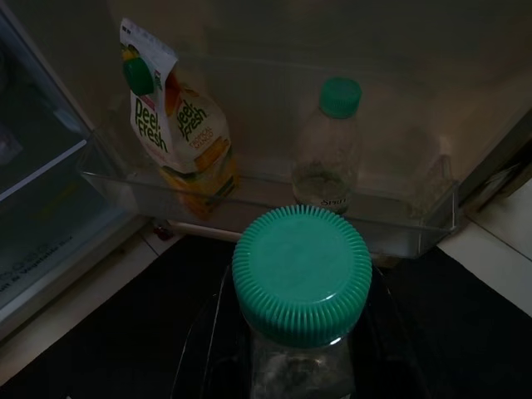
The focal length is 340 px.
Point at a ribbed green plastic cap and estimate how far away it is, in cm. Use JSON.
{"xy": [302, 261], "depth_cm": 7.1}
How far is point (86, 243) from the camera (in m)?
0.395
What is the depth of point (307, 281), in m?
0.068
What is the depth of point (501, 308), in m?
0.392
